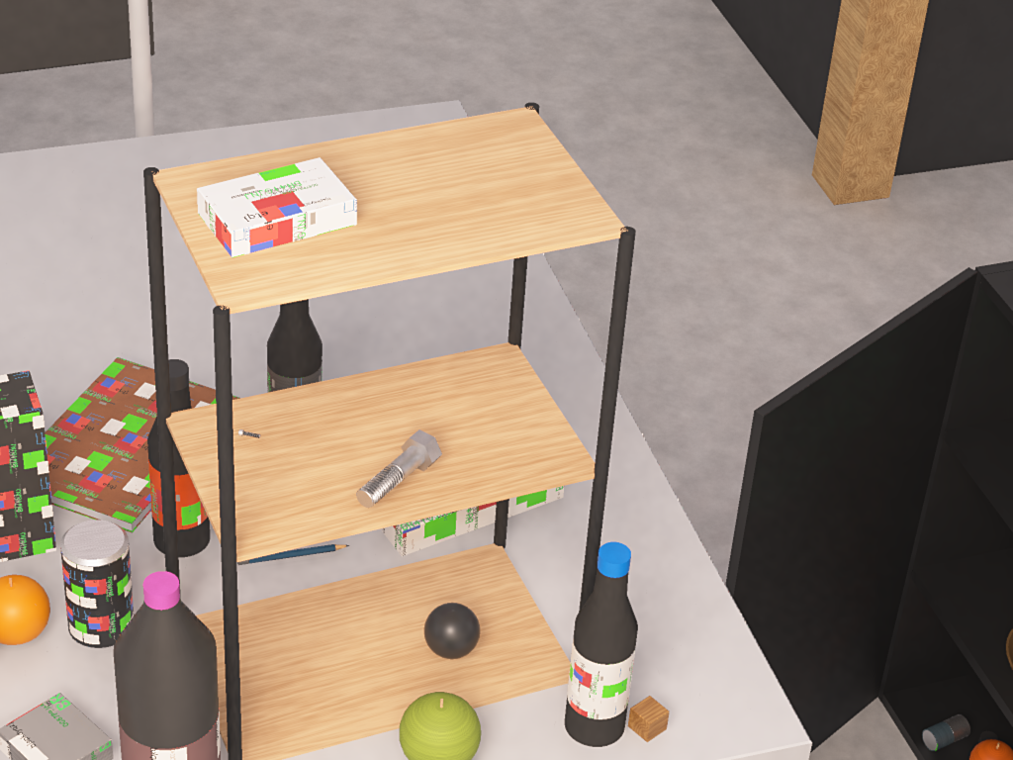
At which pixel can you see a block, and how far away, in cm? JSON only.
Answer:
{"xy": [648, 718], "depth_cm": 213.7}

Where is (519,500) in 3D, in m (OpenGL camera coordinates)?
(0.014, -0.130, -2.385)

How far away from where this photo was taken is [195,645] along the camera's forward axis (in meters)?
1.87

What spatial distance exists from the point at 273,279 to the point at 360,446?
0.995 ft

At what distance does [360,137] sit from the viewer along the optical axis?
195.6cm

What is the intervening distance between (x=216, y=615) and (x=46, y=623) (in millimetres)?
171

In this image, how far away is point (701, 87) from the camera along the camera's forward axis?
14.856 ft

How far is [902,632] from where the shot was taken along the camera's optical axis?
312.0 cm

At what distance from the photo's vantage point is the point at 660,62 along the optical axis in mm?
4597

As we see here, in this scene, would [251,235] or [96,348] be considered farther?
[96,348]

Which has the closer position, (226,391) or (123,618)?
(226,391)

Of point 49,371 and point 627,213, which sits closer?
point 49,371

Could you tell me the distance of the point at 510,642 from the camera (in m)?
2.24

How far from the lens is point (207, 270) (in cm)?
178.7

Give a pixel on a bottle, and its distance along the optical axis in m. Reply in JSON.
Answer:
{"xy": [166, 679], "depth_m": 1.856}

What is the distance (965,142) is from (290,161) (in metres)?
2.64

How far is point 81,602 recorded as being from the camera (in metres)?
2.16

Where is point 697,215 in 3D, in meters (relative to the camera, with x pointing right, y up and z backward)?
(0.363, 0.312, -4.163)

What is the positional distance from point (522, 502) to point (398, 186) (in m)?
0.59
